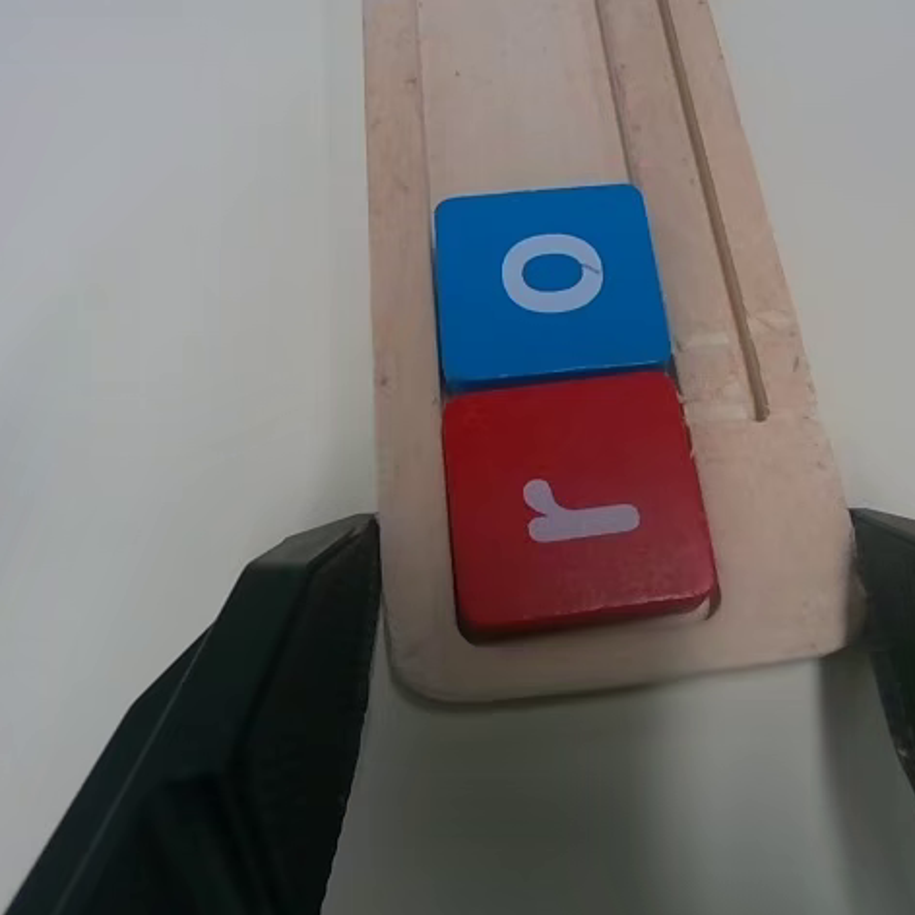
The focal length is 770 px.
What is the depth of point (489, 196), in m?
0.114
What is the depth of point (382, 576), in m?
0.095
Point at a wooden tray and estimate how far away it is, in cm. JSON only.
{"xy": [491, 95], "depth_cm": 12.7}
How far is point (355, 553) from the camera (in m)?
0.087
